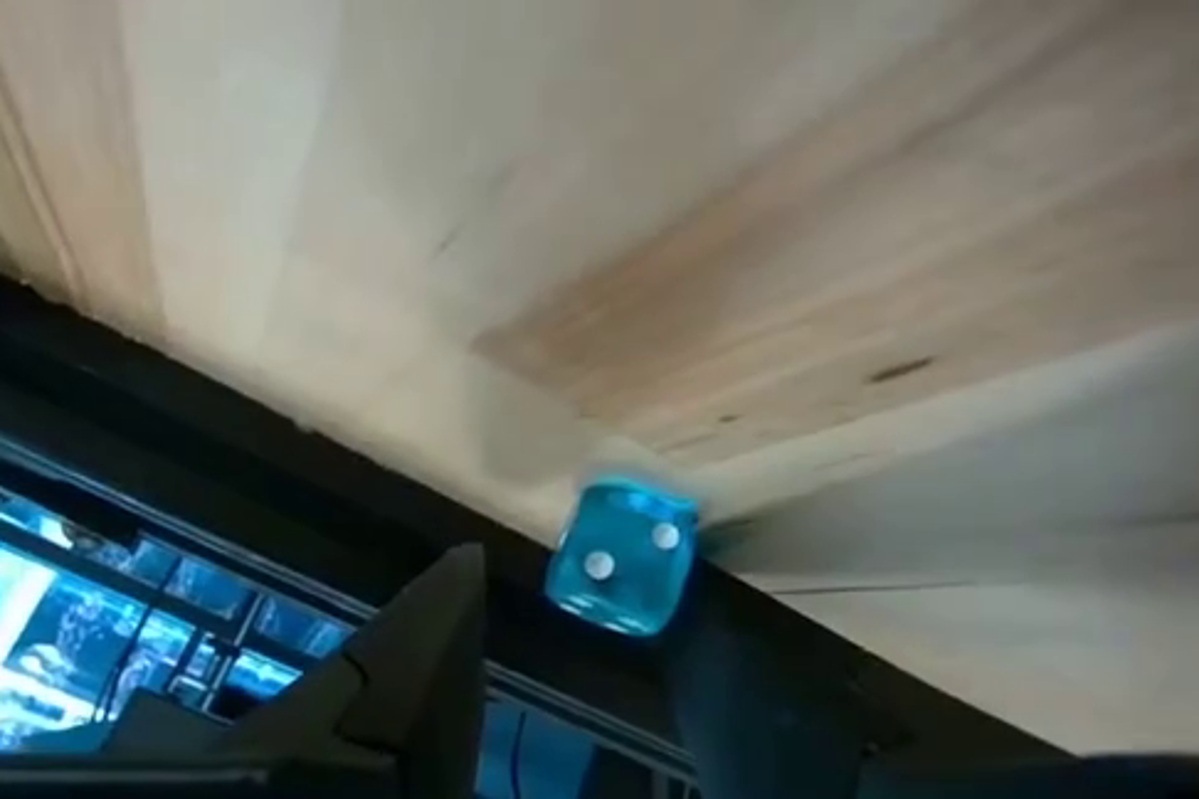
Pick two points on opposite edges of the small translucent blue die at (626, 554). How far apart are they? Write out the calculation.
True size ≈ 1.4 cm
Opposite edges: (565, 532), (688, 577)
Size in pixels = √((688 − 565)² + (577 − 532)²) = 131 px
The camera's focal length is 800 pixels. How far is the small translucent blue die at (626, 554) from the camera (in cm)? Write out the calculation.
Distance = focal length × true size / size in pixels = 800 × 1.4 / 131 = 8.5 cm
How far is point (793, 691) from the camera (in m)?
0.07
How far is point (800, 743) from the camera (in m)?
0.07
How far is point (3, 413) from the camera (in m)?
0.12
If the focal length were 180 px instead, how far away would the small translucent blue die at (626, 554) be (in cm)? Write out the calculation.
Distance = focal length × true size / size in pixels = 180 × 1.4 / 131 = 1.9 cm
